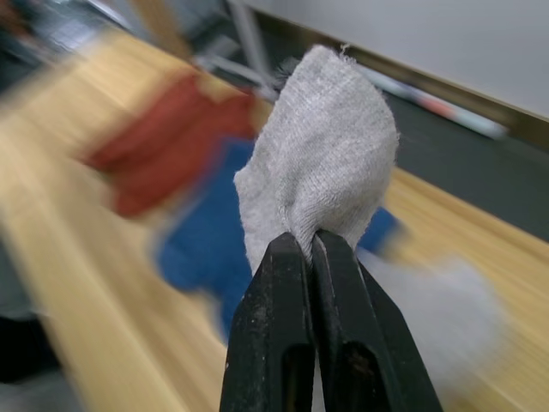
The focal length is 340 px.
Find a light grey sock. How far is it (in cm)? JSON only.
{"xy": [322, 146], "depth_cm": 9.7}
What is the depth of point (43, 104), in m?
0.480
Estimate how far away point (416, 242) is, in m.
0.253
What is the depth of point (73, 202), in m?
0.369
